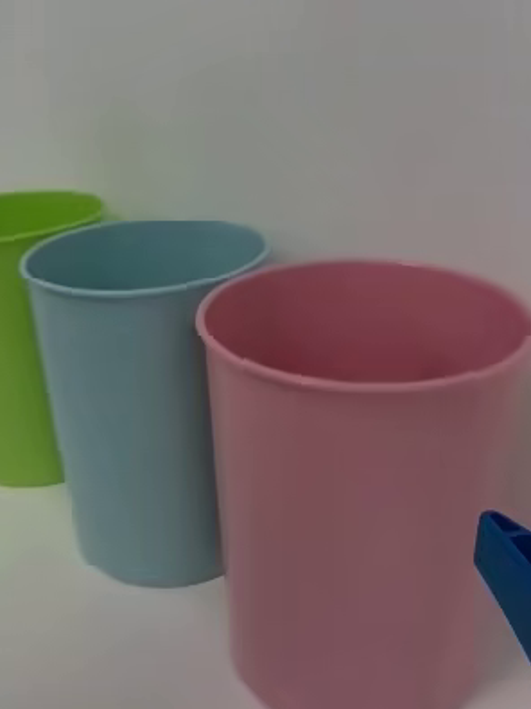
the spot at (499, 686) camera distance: 16.6in
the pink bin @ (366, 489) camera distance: 12.3in
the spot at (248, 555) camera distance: 14.4in
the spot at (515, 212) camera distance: 15.7in
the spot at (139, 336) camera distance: 15.8in
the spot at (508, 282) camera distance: 16.4in
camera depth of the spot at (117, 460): 17.5in
